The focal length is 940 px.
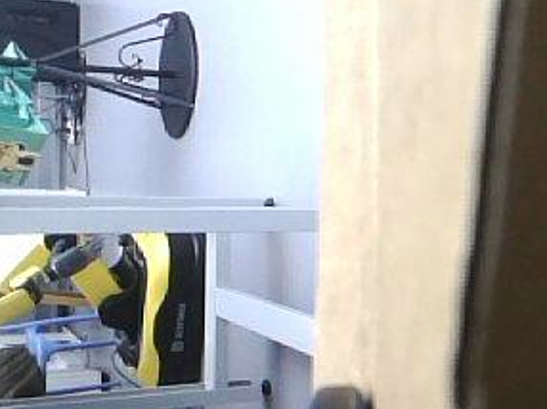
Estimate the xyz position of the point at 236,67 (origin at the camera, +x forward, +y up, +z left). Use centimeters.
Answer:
(300.9, 43.2, 11.5)

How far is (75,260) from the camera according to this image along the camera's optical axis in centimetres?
317.3

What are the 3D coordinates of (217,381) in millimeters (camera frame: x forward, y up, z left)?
(2805, -520, 163)

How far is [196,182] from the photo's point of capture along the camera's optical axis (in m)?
3.29

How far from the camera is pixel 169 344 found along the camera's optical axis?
119.65 inches

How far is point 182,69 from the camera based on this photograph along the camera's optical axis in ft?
11.37

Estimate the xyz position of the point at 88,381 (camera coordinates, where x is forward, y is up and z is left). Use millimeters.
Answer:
(3336, -608, 625)

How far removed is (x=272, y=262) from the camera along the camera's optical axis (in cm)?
271.5

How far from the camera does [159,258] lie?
3.02m

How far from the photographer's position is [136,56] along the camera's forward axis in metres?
3.99

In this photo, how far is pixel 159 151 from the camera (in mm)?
3675

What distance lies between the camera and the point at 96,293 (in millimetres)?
3159
